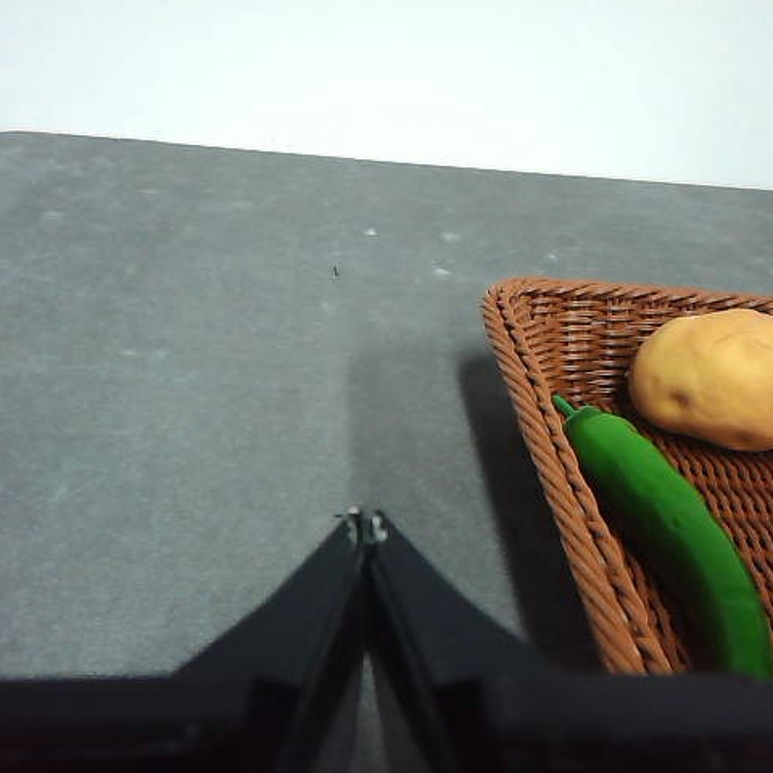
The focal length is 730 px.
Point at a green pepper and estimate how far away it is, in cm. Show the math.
Position in the image: (667, 522)
Opposite edges: (586, 406), (771, 673)
Apparent size = √((771 - 586)² + (673 - 406)²) = 325 px
Actual size ≈ 12.0 cm
Distance = focal length · actual size / apparent size = 730 · 12.0 / 325 = 27.0 cm
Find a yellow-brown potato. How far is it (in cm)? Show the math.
Position in the image: (743, 379)
Opposite edges: (723, 444), (761, 314)
Apparent size = √((761 - 723)² + (444 - 314)²) = 135 px
Actual size ≈ 6.1 cm
Distance = focal length · actual size / apparent size = 730 · 6.1 / 135 = 33.0 cm
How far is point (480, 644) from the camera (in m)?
0.084
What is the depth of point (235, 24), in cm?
66.7
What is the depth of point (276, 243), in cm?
53.2
